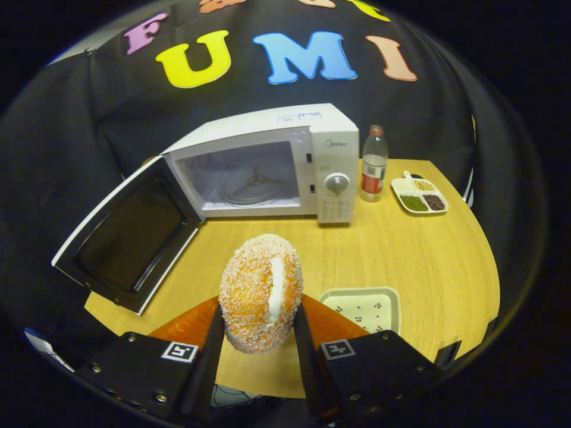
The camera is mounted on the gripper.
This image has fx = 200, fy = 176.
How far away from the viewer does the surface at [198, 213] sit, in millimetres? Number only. 466
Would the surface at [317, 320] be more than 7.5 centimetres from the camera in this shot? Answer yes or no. yes
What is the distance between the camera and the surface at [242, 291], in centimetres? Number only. 11
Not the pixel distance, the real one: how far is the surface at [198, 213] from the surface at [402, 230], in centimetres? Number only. 51
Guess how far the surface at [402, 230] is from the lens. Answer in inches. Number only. 15
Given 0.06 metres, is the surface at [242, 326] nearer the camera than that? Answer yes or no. no
